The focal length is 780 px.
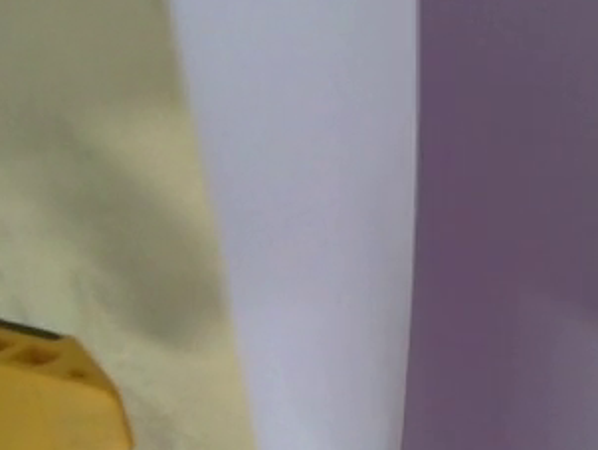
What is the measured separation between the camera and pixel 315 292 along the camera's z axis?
0.167m

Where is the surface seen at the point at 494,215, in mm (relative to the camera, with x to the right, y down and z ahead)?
(31, -2, 121)

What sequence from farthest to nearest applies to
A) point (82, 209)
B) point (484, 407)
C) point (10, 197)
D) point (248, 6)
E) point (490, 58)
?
point (10, 197) > point (82, 209) > point (248, 6) > point (484, 407) > point (490, 58)

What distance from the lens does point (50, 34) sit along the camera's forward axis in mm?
234

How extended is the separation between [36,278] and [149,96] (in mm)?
143

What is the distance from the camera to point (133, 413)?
275 millimetres

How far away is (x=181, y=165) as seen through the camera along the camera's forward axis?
0.196 meters

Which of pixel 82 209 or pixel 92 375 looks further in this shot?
pixel 82 209

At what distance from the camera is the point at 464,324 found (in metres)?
0.134

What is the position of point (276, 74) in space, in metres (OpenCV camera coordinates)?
(-0.004, -0.029, 0.156)

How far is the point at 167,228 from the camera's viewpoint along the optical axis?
0.212 m

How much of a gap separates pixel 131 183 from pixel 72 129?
3.4 centimetres

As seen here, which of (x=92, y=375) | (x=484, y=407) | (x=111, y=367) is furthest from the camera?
(x=111, y=367)

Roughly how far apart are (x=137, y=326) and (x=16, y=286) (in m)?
0.114

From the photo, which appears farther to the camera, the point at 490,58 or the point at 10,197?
the point at 10,197

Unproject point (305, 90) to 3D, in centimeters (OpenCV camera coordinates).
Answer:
(0.2, -2.5, 15.0)

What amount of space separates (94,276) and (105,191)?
4.1cm

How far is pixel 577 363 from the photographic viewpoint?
0.116 m

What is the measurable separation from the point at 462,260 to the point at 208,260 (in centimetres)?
8.6

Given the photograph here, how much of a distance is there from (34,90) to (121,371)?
0.096 m

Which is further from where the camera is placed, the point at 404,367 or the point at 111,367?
the point at 111,367

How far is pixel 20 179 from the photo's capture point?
29.2 centimetres

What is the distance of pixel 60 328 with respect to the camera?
1.015ft
